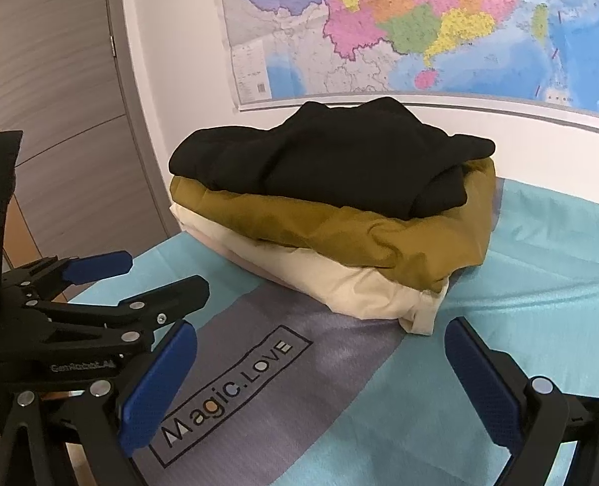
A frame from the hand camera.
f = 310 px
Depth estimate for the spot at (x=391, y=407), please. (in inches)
6.2 inches, roughly.
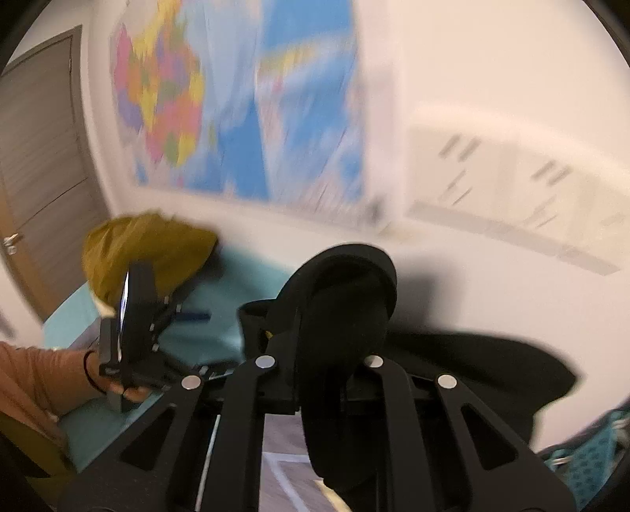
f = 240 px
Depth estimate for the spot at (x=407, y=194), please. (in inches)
8.9 inches, roughly.
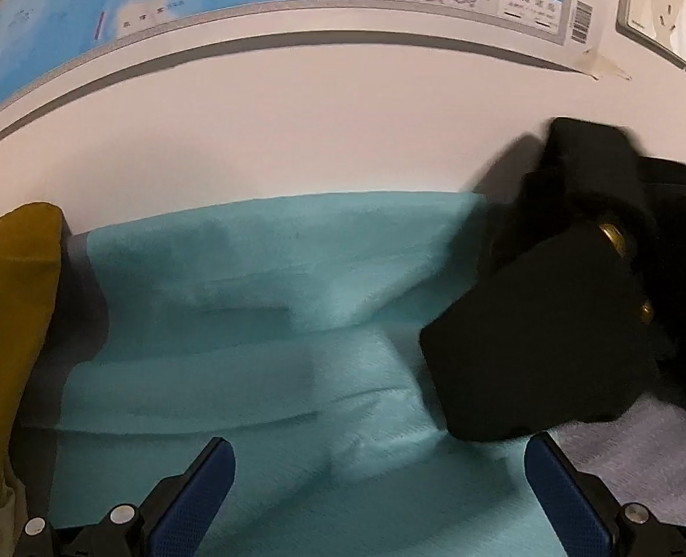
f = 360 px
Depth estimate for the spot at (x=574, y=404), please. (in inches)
4.2 inches, roughly.
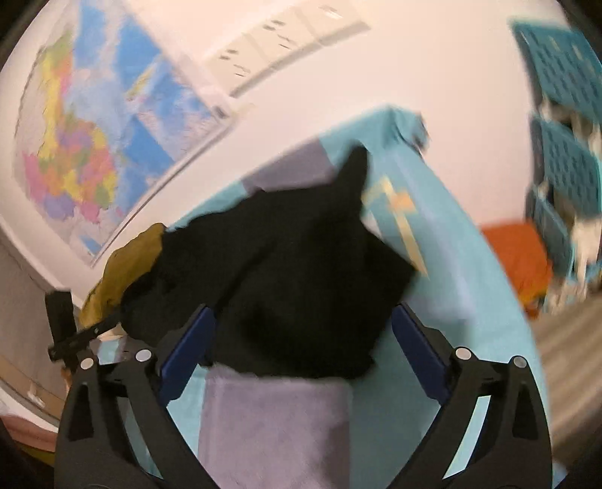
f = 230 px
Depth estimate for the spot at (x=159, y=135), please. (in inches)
13.9 inches, roughly.
